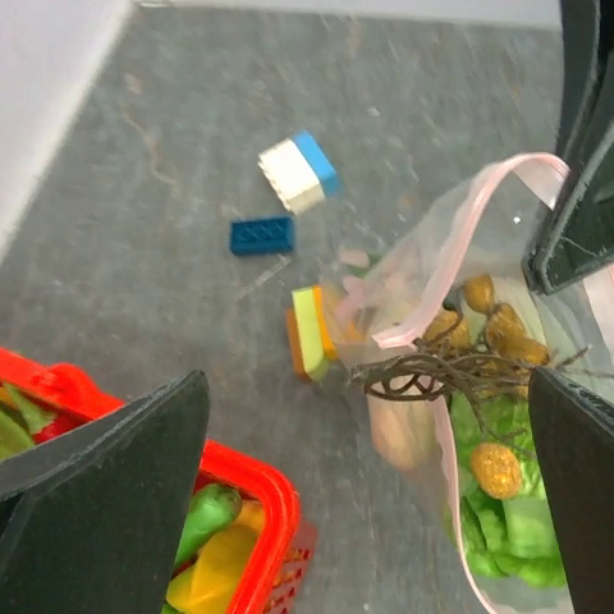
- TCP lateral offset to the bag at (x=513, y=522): Right by 69 millimetres.
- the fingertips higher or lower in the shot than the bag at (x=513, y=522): Higher.
